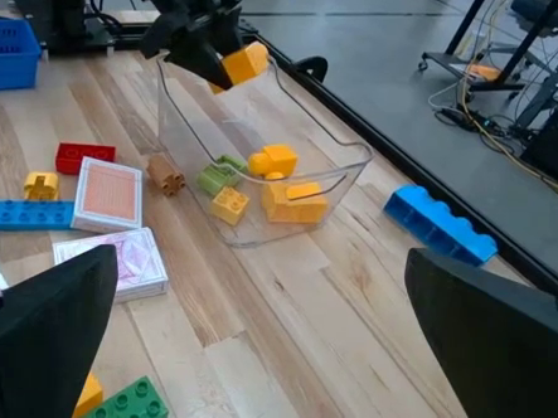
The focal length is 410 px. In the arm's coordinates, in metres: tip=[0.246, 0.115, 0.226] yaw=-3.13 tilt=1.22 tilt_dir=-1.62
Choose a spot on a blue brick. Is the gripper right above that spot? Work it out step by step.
Blue brick: at (445, 233)
Where the gripper would land: below the image
Gap right in the image ~ 0.290 m
Gap up in the image ~ 0.262 m
Image right, in the arm's axes = (cos(yaw), sin(yaw)) = (cos(-3.13), sin(-3.13)) = (-1.000, -0.012)
Image up, in the arm's axes = (-sin(yaw), cos(yaw)) = (0.012, -1.000)
Move = gap right * image right + gap up * image up = 0.290 * (-1.000, -0.012) + 0.262 * (0.012, -1.000) = (-0.287, -0.265) m
Target = tip + move = (0.246, 0.115) + (-0.287, -0.265) = (-0.041, -0.150) m
Length of the move = sqrt((-0.287)**2 + (-0.265)**2) = 0.391 m
Lined up (within 0.02 m)? 0.391 >= 0.02, so no
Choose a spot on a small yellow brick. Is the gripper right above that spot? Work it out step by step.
Small yellow brick: at (229, 203)
Where the gripper would land: below the image
Gap right in the image ~ 0.026 m
Gap up in the image ~ 0.232 m
Image right, in the arm's axes = (cos(yaw), sin(yaw)) = (cos(-3.13), sin(-3.13)) = (-1.000, -0.012)
Image up, in the arm's axes = (-sin(yaw), cos(yaw)) = (0.012, -1.000)
Move = gap right * image right + gap up * image up = 0.026 * (-1.000, -0.012) + 0.232 * (0.012, -1.000) = (-0.023, -0.232) m
Target = tip + move = (0.246, 0.115) + (-0.023, -0.232) = (0.223, -0.117) m
Length of the move = sqrt((-0.023)**2 + (-0.232)**2) = 0.233 m
Lined up (within 0.02 m)? 0.233 >= 0.02, so no
